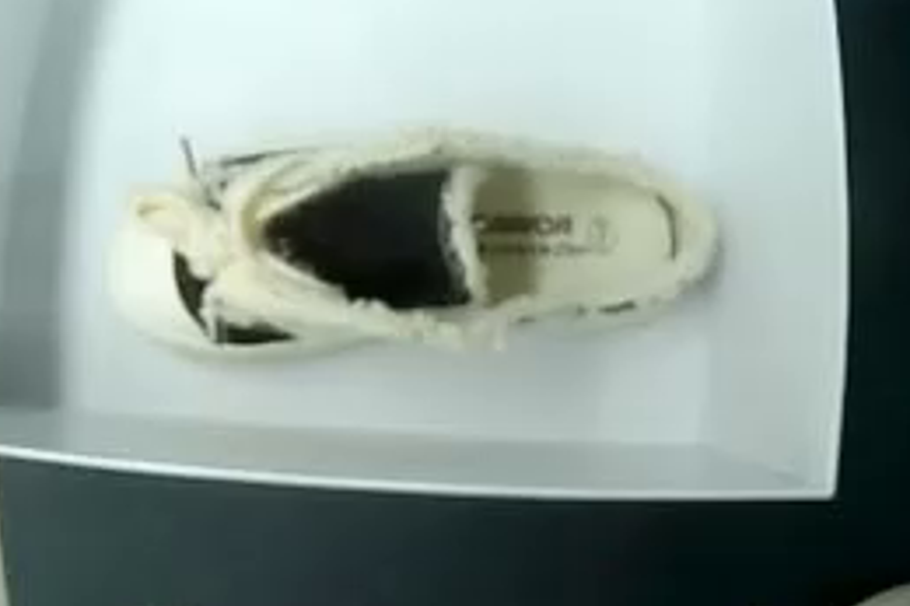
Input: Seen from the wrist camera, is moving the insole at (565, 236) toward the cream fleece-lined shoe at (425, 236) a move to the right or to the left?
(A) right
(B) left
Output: (B) left
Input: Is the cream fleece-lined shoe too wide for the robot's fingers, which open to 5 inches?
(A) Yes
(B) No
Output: (B) No
